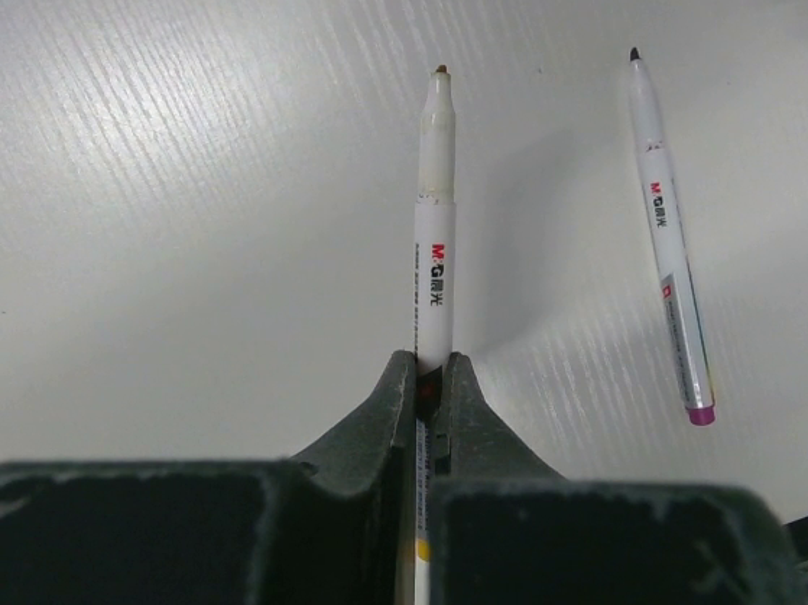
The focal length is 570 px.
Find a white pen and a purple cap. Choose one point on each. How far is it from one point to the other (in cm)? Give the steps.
White pen: pixel (656, 172), depth ≈ 18.8 cm
Purple cap: pixel (701, 416), depth ≈ 20.3 cm
Offset in the image plane ≈ 8.7 cm
Depth offset = 20.3 − 18.8 = 1.5 cm
Distance = √(offset in the image plane² + depth offset²) = √(8.7² + 1.5²) = 8.8 cm
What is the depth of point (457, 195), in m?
0.191
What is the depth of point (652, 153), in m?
0.187
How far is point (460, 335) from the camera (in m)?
0.200
